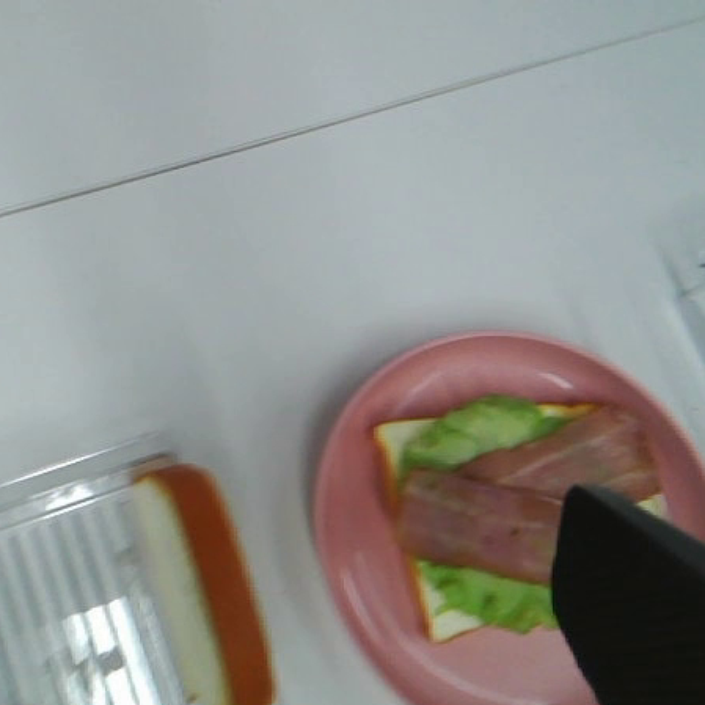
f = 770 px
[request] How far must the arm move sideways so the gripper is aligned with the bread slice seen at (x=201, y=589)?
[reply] 0.013 m to the left.
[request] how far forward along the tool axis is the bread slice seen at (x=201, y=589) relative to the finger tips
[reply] 0.119 m.
